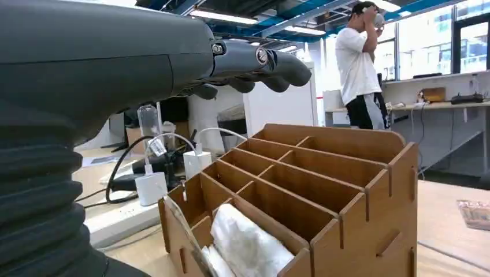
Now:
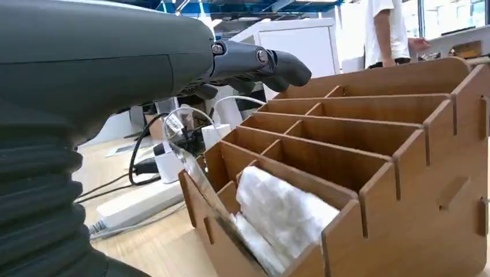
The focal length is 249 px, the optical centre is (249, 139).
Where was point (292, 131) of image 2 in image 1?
[264, 174]
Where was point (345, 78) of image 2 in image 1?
[315, 131]
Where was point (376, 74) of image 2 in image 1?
[338, 133]
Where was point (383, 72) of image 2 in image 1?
[344, 132]
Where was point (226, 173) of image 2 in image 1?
[203, 203]
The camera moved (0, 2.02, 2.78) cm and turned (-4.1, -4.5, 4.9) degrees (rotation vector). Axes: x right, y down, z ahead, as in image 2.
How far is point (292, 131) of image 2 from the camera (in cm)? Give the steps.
Match in image 1: (264, 174)
Lens distortion: small
Corrected for the turn = (264, 174) rotated by (4.1, 4.5, -4.9) degrees = (286, 154)
Shift in y = 154 - 131 = 23 px
Pixels from centre = 154 - 139 = 15 px
Depth = (focal length * move down - pixels from centre * move ahead) / shift = (249 * 2.02 - 15 * 2.78) / 23 = (502.98 - 41.7) / 23 = 461.28 / 23 = 20.1 cm
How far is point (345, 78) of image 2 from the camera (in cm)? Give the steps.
Match in image 1: (315, 131)
Lens distortion: small
Corrected for the turn = (315, 131) rotated by (4.1, 4.5, -4.9) degrees = (335, 106)
Shift in y = 106 - 78 = 28 px
Pixels from centre = 106 - 139 = -33 px
Depth = (focal length * move down - pixels from centre * move ahead) / shift = (249 * 2.02 - (-33) * 2.78) / 28 = (502.98 - (-91.74)) / 28 = 594.72 / 28 = 21.2 cm
